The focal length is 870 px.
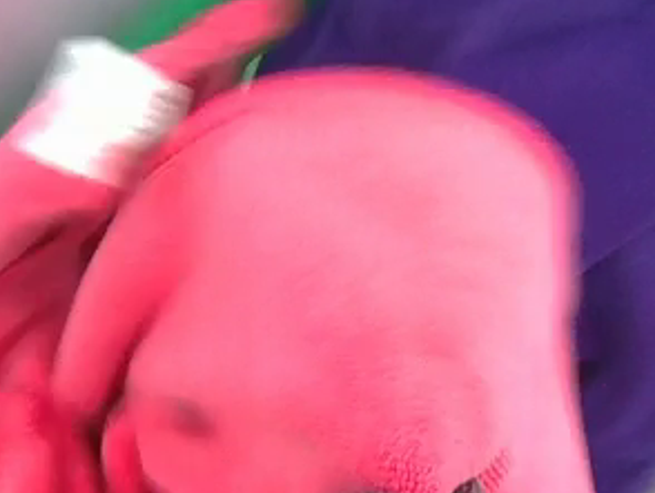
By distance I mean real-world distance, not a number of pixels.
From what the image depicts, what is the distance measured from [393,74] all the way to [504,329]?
133 mm

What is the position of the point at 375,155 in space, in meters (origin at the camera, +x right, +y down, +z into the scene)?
(0.009, -0.017, 0.169)

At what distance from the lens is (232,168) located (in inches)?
6.78

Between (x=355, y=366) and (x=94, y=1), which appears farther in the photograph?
(x=94, y=1)

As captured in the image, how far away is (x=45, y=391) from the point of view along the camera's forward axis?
192 millimetres

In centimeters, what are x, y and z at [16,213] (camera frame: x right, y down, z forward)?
(-6.2, -0.6, 19.0)

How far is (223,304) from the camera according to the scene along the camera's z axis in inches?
6.29

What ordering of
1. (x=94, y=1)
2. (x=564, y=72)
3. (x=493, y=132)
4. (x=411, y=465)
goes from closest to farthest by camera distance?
(x=411, y=465) → (x=493, y=132) → (x=564, y=72) → (x=94, y=1)

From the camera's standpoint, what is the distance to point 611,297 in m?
0.242

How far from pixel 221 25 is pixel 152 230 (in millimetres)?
118

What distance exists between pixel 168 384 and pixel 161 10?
0.517 feet

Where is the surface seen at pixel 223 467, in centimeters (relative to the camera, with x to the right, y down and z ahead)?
(-1.8, 3.8, 15.2)

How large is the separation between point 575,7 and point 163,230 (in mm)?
141

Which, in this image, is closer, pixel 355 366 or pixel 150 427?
pixel 355 366

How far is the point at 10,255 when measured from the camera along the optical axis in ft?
0.634

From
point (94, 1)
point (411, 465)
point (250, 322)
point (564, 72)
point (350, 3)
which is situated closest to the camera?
point (411, 465)

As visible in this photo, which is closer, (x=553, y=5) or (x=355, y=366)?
(x=355, y=366)

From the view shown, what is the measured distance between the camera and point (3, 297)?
0.646 feet

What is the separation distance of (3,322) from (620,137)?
16.5 cm

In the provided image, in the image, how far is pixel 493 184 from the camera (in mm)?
166

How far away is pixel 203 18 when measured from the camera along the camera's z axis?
283 mm

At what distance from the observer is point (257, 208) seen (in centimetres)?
16.6
